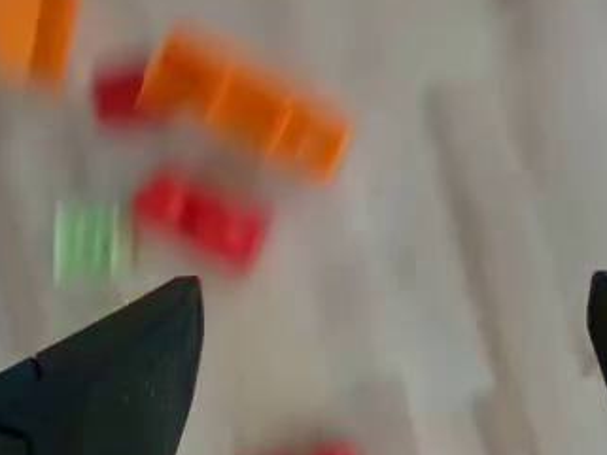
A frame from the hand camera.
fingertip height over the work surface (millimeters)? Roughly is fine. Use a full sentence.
The tool tip's height over the work surface is 200 millimetres.
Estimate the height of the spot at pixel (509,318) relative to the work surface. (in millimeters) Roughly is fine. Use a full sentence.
Relative to the work surface, the height of the spot at pixel (509,318) is 0 millimetres.
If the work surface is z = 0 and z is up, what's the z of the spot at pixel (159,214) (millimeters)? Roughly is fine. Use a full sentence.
Relative to the work surface, the height of the spot at pixel (159,214) is 35 millimetres.
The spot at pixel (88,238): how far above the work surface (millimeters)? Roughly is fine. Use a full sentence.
Measured up from the work surface, the spot at pixel (88,238) is at 21 millimetres.
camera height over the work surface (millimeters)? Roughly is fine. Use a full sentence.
The lens's height over the work surface is 310 millimetres.
